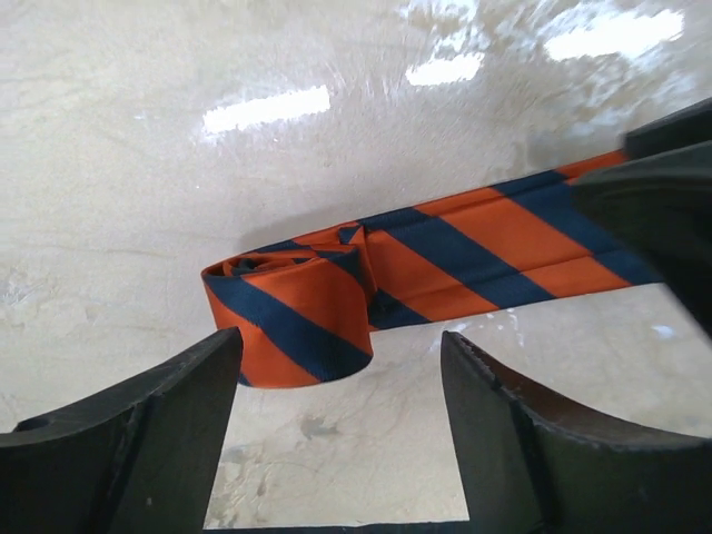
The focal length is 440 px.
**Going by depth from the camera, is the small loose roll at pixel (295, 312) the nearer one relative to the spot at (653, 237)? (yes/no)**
no

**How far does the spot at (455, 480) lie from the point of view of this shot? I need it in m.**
0.244 m

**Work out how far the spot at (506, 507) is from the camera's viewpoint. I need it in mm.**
84 mm

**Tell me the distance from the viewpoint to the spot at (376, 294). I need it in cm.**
20.5 cm

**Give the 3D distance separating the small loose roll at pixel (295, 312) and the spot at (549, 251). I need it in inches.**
4.5 in

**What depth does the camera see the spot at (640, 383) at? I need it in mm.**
213 mm

